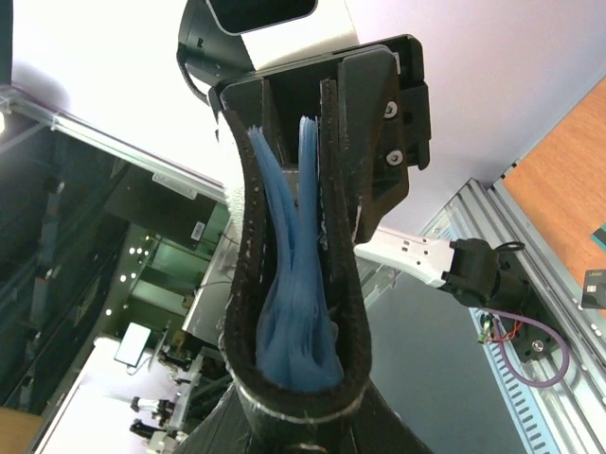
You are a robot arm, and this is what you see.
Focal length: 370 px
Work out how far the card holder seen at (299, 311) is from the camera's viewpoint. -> About 5.2 cm.
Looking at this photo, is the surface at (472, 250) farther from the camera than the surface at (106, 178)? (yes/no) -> No.
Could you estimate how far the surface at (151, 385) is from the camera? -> About 343.4 cm.
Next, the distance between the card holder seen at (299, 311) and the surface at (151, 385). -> About 394.6 cm.
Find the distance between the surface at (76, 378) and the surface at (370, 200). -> About 407.1 cm.
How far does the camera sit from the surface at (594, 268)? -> About 49.0 cm.
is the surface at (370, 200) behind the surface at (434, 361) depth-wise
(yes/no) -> No.
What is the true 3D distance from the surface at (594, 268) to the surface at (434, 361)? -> About 30.8 cm.
